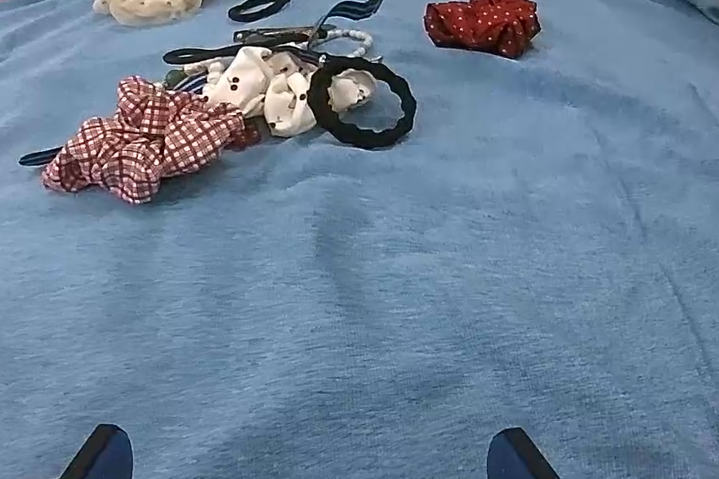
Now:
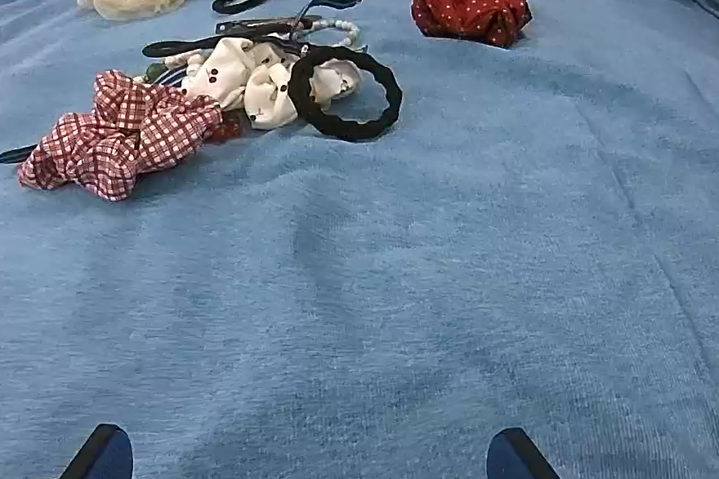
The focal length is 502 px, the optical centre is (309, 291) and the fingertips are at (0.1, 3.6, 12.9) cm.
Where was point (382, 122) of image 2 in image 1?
[397, 130]
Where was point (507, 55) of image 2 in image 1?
[518, 66]
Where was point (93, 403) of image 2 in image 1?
[123, 398]
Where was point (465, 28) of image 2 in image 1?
[476, 40]
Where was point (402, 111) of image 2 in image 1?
[416, 120]
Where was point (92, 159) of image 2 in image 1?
[118, 163]
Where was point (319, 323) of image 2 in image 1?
[342, 324]
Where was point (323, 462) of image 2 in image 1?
[347, 454]
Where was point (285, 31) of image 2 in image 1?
[302, 40]
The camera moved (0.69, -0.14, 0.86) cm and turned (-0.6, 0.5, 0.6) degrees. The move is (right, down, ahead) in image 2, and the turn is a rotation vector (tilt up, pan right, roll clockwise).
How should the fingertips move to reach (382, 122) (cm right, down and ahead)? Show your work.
In image 1: (397, 130)
Lens distortion: too large to triangulate
Depth: about 24.4 cm
Right of the camera: about 3.7 cm
Down from the camera: about -8.6 cm
Offset = (right, down, depth) - fingertips = (3.7, -8.6, 24.4) - (0.1, 3.6, 12.9) = (3.6, -12.2, 11.5) cm
If I closed now, would that point be between the fingertips? no
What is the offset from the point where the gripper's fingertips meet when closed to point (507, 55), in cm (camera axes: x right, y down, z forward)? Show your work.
In image 1: (518, 66)
Lens distortion: too large to triangulate
Depth: about 27.2 cm
Right of the camera: about 12.4 cm
Down from the camera: about -14.8 cm
Offset = (right, down, depth) - fingertips = (12.4, -14.8, 27.2) - (0.1, 3.6, 12.9) = (12.3, -18.4, 14.3) cm
If I closed now, would that point be between the fingertips? no
